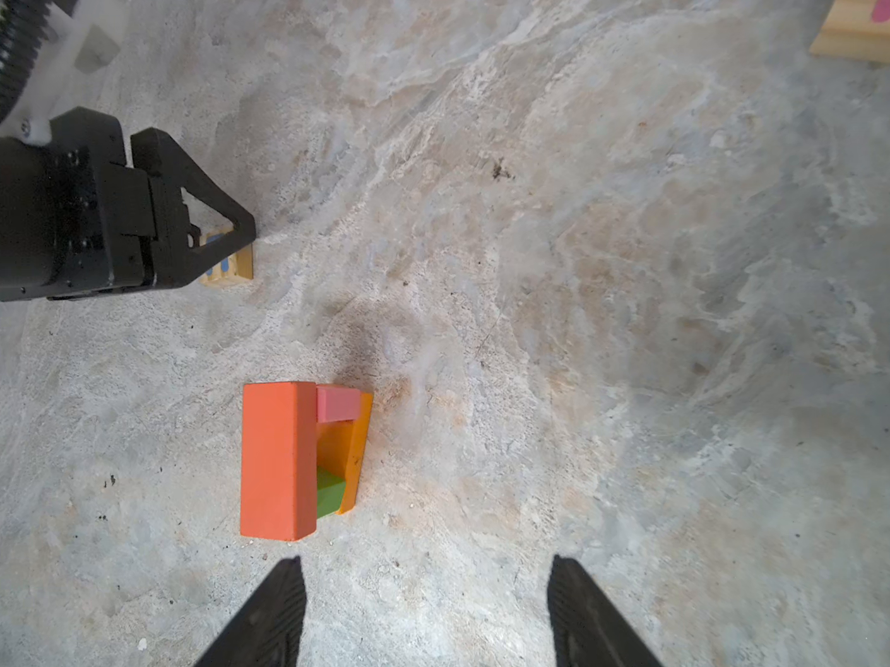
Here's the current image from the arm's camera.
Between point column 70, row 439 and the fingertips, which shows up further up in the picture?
point column 70, row 439
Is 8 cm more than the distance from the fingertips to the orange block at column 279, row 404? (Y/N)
N
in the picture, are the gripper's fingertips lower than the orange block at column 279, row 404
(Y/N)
Y
